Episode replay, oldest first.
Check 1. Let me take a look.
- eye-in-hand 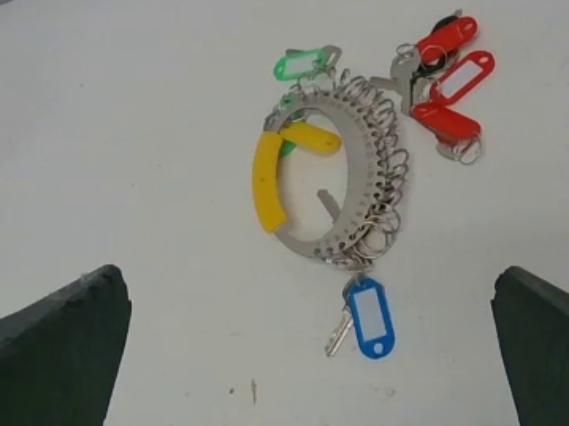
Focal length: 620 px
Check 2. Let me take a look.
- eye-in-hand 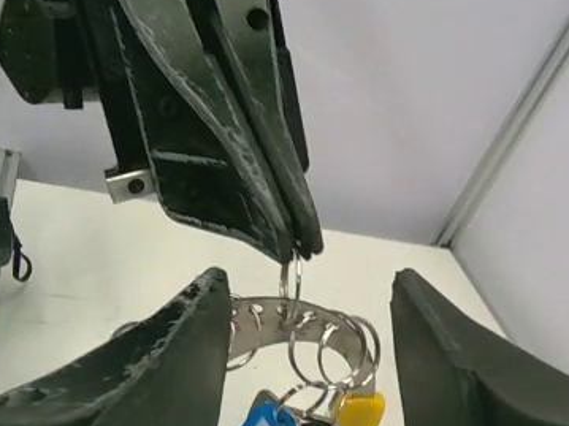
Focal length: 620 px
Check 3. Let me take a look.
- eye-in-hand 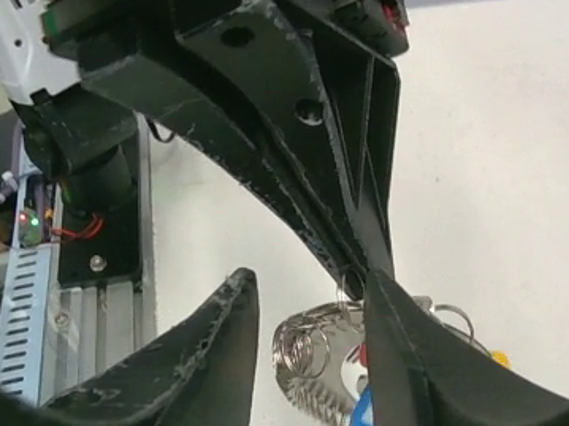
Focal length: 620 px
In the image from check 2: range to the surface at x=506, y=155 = 1023 millimeters.
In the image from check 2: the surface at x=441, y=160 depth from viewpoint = 1030 millimeters.
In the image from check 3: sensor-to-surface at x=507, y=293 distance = 503 millimeters.
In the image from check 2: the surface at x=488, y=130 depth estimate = 1013 millimeters.
